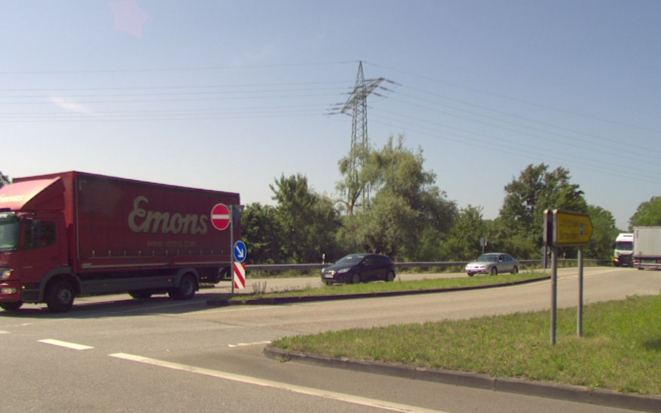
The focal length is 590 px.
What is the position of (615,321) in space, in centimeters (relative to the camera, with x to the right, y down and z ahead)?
(549, 216, 1152)

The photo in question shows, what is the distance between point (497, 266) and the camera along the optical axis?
117 feet

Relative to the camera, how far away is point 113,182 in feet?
54.6

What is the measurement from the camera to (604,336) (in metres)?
8.70

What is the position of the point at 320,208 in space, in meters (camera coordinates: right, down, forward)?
(-0.88, 0.21, 50.80)

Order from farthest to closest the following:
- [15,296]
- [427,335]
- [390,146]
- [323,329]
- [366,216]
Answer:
[390,146] → [366,216] → [15,296] → [323,329] → [427,335]

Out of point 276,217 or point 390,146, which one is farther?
point 390,146

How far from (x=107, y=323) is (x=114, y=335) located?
2.07m

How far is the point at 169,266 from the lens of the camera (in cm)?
1847

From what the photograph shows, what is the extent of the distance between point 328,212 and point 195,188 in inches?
1297

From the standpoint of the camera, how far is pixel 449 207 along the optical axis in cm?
5245

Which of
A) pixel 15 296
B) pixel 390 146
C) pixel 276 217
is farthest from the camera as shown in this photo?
pixel 390 146

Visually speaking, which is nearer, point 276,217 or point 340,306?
point 340,306

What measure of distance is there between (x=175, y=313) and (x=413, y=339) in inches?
303

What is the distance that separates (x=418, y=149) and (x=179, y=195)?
35.1m

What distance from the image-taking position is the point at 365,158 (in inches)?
2348

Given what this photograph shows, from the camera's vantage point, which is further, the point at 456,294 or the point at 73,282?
the point at 456,294

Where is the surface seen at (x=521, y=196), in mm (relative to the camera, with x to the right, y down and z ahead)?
(24021, -1142, 76050)

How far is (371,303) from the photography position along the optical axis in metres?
16.9

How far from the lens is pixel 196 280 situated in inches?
777

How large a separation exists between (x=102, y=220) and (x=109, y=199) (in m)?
0.69

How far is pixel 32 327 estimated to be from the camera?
11.8 metres

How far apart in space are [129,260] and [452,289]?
11815mm
